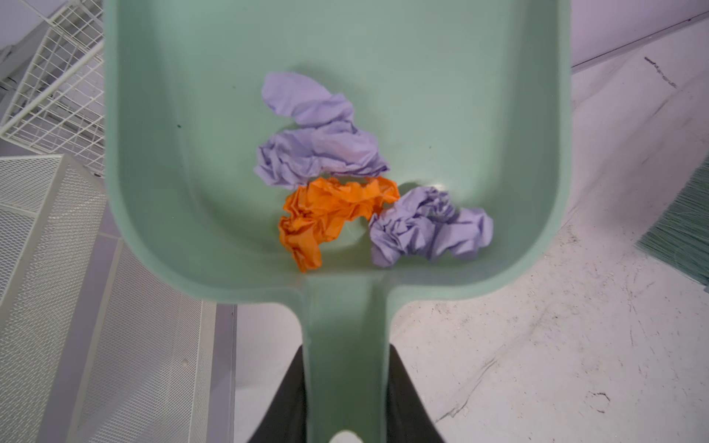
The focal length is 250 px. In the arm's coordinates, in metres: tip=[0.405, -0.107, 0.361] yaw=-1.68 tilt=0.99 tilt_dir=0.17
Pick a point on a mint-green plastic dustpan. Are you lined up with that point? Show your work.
Mint-green plastic dustpan: pixel (192, 154)
Spot straight below the gripper: (346, 362)
Gap right in the picture: about -0.045 m
Gap up in the picture: about 0.069 m
Picture right, in the arm's axes = (cos(yaw), sin(yaw)) = (cos(-1.68), sin(-1.68)) = (-0.109, -0.994)
Picture up, in the arm's axes = (-sin(yaw), cos(yaw)) = (0.994, -0.109)
Move = gap right * picture right + gap up * picture up = -0.045 * (-0.109, -0.994) + 0.069 * (0.994, -0.109) = (0.073, 0.037) m
New position = tip + move = (0.405, -0.107) + (0.073, 0.037) = (0.478, -0.070) m
Length of the move = sqrt(0.073^2 + 0.037^2) = 0.082 m
Lined up (within 0.02 m)? 0.082 >= 0.02, so no
